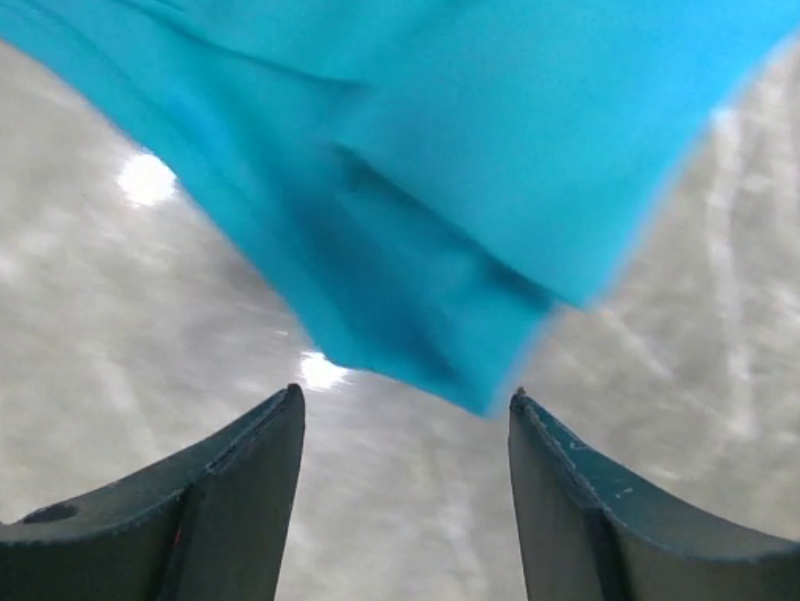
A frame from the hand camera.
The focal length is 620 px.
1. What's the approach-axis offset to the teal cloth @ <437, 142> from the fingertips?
7.3 cm
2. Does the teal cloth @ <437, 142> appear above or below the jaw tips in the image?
above
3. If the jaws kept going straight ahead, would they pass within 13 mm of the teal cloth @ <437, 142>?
no
